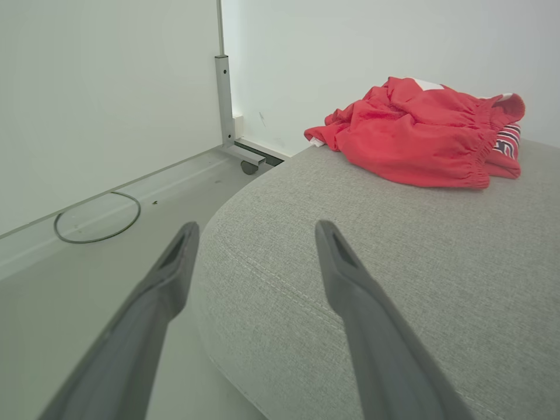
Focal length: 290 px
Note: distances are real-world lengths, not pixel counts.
The distance of the spot at pixel x=193, y=58 from the spot at pixel x=350, y=27 is about 42.7 cm.
The distance of the spot at pixel x=139, y=309 from the spot at pixel x=422, y=186 is about 33.4 cm.
The distance of the spot at pixel x=173, y=275 from the spot at pixel x=35, y=377 is about 54.7 cm.
The spot at pixel x=173, y=275 has a depth from the camera of 7.9 cm.
Of the pair the spot at pixel x=350, y=27 and the spot at pixel x=35, y=377, the one farther out is the spot at pixel x=350, y=27.
The depth of the spot at pixel x=139, y=309 is 6.8 cm.
For the spot at pixel x=422, y=186 versus the spot at pixel x=193, y=58, closer to the camera is the spot at pixel x=422, y=186.
